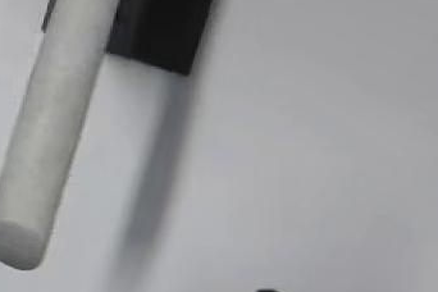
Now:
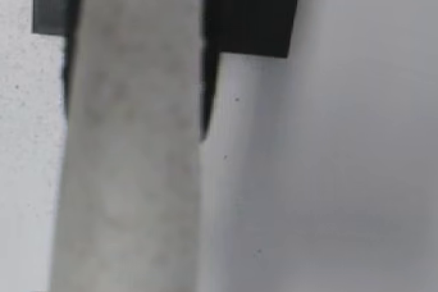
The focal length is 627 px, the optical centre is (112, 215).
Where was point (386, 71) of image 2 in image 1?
[241, 97]
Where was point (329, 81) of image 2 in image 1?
[209, 96]
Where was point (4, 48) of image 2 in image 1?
[21, 37]
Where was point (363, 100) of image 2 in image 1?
[226, 112]
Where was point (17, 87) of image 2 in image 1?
[22, 62]
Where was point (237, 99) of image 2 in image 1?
[154, 96]
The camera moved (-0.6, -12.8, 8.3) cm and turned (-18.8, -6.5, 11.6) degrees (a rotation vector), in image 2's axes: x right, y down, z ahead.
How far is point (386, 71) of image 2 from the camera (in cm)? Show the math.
Same point in image 1: (241, 97)
Lens distortion: small
Without the rotation = (241, 97) rotated by (18.8, 6.5, -11.6) degrees = (286, -183)
Parallax in y = -183 − 71 = -254 px
Pixels from centre = -183 − 215 = -398 px
Depth = (focal length × move down − pixels from centre × move ahead) ÷ parallax = (627 × (-12.8) − (-398) × 8.3) ÷ (-254) = (-8025.6 − (-3303.4)) ÷ (-254) = -4722.2 ÷ (-254) = 18.6 cm
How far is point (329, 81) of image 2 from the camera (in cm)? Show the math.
Same point in image 1: (209, 96)
Lens distortion: small
Without the rotation = (209, 96) rotated by (18.8, 6.5, -11.6) degrees = (249, -175)
Parallax in y = -175 − 81 = -256 px
Pixels from centre = -175 − 215 = -390 px
Depth = (focal length × move down − pixels from centre × move ahead) ÷ parallax = (627 × (-12.8) − (-390) × 8.3) ÷ (-256) = (-8025.6 − (-3237)) ÷ (-256) = -4788.6 ÷ (-256) = 18.7 cm
